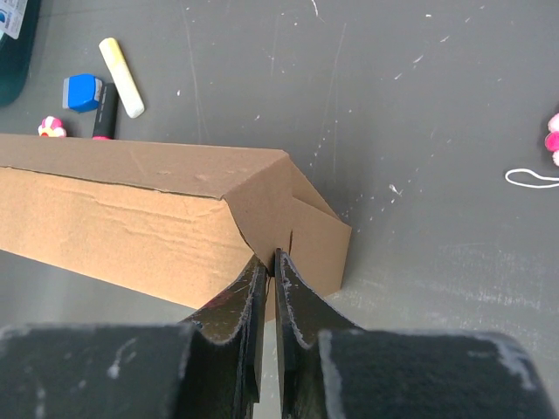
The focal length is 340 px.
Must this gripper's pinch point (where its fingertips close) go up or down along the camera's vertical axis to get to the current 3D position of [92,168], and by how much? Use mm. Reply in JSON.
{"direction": "up", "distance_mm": 45}

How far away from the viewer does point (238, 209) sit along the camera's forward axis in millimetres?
136

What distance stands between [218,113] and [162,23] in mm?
157

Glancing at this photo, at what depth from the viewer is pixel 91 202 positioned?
185 mm

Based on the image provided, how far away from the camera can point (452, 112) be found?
29.7 centimetres

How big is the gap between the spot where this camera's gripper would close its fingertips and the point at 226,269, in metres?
0.021

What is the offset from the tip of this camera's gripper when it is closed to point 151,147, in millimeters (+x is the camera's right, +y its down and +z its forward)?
(-71, -58, 51)

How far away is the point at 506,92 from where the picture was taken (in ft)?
0.930

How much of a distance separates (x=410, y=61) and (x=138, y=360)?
1.144 ft

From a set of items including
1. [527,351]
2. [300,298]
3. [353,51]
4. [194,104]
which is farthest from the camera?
[194,104]

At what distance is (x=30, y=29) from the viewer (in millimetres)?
508

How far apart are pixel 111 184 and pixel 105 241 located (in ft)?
0.103

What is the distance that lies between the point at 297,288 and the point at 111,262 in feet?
0.404

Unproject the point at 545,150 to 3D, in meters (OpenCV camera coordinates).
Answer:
(0.212, -0.049, 0.270)

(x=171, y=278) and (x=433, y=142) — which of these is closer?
(x=171, y=278)

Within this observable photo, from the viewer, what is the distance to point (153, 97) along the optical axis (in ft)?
1.380

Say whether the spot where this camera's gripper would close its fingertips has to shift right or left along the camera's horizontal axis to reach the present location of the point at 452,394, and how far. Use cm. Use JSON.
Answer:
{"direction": "right", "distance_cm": 1.9}

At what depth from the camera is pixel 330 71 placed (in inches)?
13.45

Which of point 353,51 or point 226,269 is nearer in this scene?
point 226,269

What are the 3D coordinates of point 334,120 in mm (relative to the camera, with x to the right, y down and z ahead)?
(54, -90, 335)

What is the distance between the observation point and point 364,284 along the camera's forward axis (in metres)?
0.310

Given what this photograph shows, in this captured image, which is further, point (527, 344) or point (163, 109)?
point (163, 109)

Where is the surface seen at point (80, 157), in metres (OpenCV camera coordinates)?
(-0.122, -0.034, 0.209)

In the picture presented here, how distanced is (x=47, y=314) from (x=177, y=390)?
531 mm

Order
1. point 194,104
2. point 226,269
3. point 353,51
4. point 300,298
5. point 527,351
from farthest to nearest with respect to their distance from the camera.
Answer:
1. point 194,104
2. point 353,51
3. point 527,351
4. point 226,269
5. point 300,298

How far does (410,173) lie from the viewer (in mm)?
305

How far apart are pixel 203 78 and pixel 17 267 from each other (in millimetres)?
377
